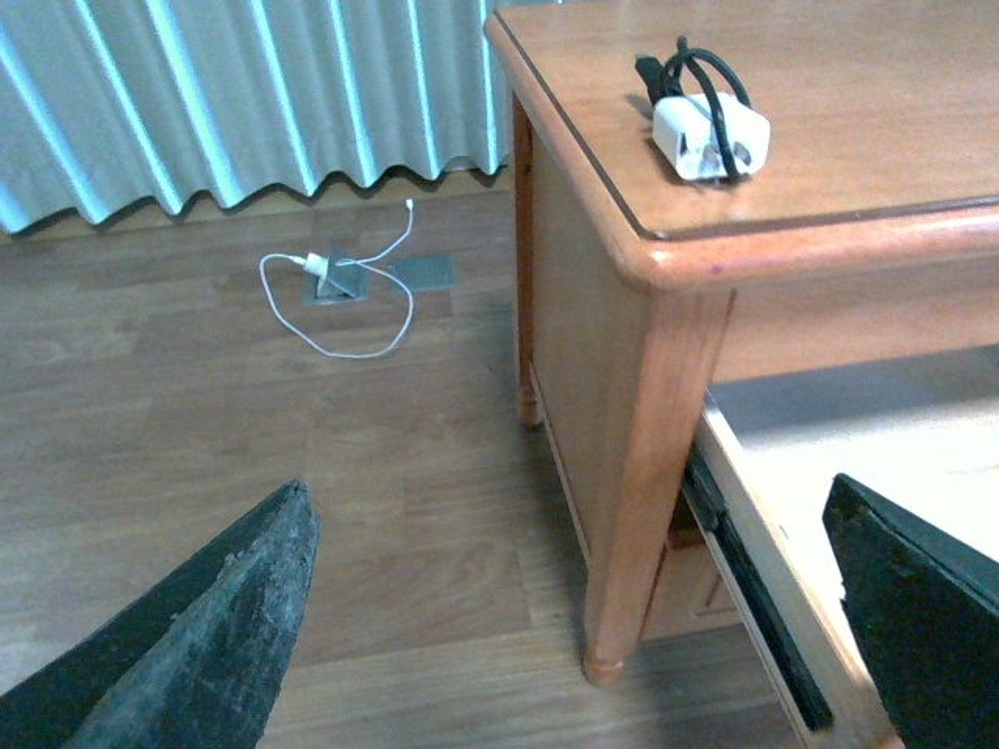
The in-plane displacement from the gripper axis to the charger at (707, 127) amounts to 0.08 m right and 0.03 m up.
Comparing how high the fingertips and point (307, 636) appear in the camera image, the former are higher.
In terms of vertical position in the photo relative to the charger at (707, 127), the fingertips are further down.
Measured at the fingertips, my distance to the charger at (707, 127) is 0.22 m.
